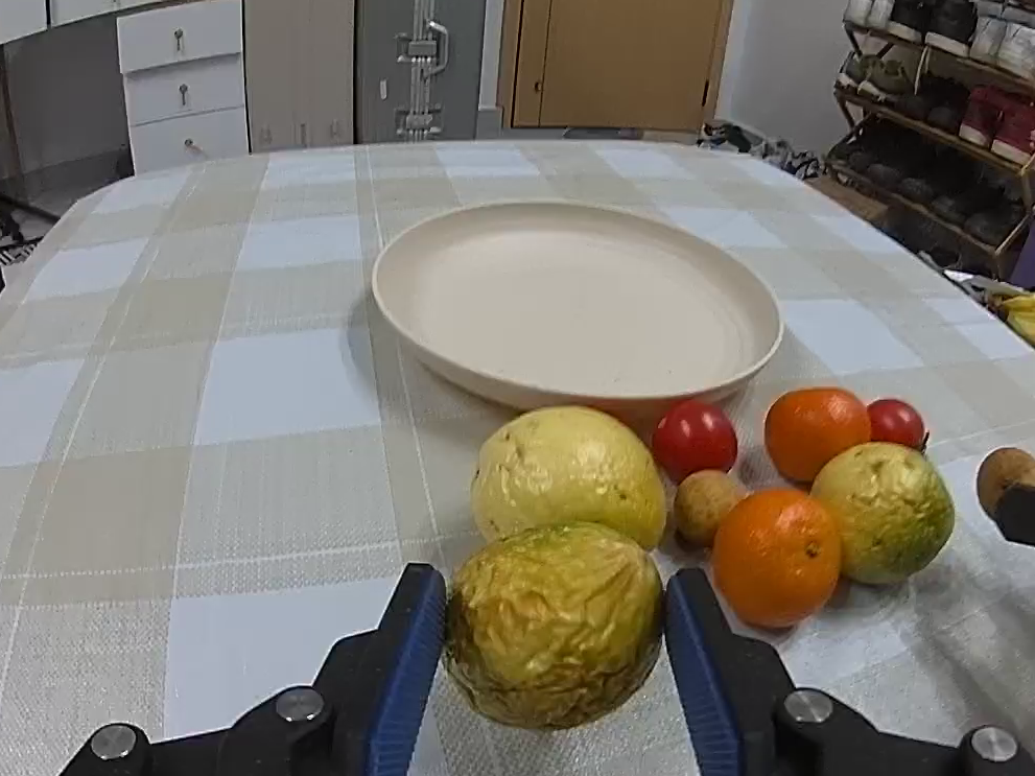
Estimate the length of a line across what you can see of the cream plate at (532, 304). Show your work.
Real size ≈ 25.1 cm
Edges: (375, 297), (780, 316)
Size in the image = √((780 - 375)² + (316 - 297)²) = 405 px
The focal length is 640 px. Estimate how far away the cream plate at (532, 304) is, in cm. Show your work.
Depth = focal length · real size / size in the image = 640 · 25.1 / 405 = 39.7 cm
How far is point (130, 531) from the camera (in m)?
0.239
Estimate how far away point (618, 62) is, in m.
3.268
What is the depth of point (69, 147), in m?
2.150
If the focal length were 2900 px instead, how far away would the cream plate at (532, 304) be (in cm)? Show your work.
Depth = focal length · real size / size in the image = 2900 · 25.1 / 405 = 179.7 cm
